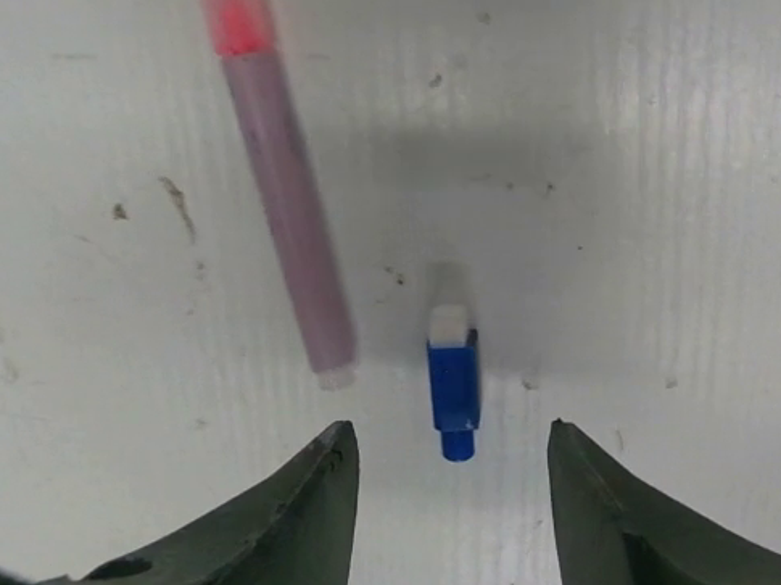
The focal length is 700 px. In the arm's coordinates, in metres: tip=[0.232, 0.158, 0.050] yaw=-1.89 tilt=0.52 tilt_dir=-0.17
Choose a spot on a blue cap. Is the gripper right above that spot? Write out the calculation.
Blue cap: at (451, 371)
Going straight down, the gripper lands at: (465, 392)
Gap right in the picture ~ -0.004 m
Gap up in the picture ~ 0.005 m
Picture right, in the arm's axes = (cos(yaw), sin(yaw)) = (cos(-1.89), sin(-1.89)) = (-0.314, -0.949)
Picture up, in the arm's axes = (-sin(yaw), cos(yaw)) = (0.949, -0.314)
Move = gap right * picture right + gap up * picture up = -0.004 * (-0.314, -0.949) + 0.005 * (0.949, -0.314) = (0.006, 0.002) m
Goal = tip + move = (0.232, 0.158) + (0.006, 0.002) = (0.238, 0.160) m
Distance to move = sqrt(0.006**2 + 0.002**2) = 0.006 m
Lined up (within 0.02 m)? 0.006 < 0.02, so yes
